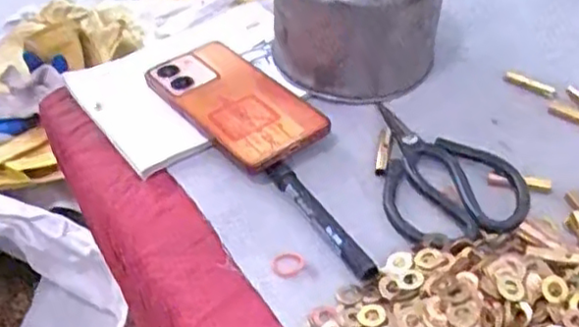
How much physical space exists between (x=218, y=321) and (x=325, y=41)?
0.773 ft

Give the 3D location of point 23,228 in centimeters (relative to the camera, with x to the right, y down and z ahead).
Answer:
(-26.8, 6.5, 68.1)

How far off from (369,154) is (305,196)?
0.218 ft

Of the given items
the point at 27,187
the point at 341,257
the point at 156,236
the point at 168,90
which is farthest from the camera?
the point at 27,187

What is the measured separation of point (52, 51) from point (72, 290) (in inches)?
15.77

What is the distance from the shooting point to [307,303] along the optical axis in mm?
424

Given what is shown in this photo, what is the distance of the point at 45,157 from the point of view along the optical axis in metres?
0.880

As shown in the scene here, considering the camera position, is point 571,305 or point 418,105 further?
point 418,105

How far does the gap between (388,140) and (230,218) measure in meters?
0.131

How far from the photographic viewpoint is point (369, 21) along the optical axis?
51.3 cm

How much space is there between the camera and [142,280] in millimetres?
500

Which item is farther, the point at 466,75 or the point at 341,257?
the point at 466,75

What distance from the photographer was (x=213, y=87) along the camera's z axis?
540mm

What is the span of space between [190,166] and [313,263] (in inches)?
4.90

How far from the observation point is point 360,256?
1.415ft

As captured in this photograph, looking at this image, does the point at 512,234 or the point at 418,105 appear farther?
the point at 418,105

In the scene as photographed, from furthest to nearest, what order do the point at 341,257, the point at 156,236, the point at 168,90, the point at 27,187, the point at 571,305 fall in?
the point at 27,187, the point at 168,90, the point at 156,236, the point at 341,257, the point at 571,305

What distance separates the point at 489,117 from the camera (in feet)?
1.731

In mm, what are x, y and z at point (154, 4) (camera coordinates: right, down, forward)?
(-205, -241, 1033)

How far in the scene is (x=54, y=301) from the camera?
0.797m

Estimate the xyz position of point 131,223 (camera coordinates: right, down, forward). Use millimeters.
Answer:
(-115, 44, 494)

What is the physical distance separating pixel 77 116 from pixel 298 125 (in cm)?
18.1

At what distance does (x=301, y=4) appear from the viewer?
522 millimetres
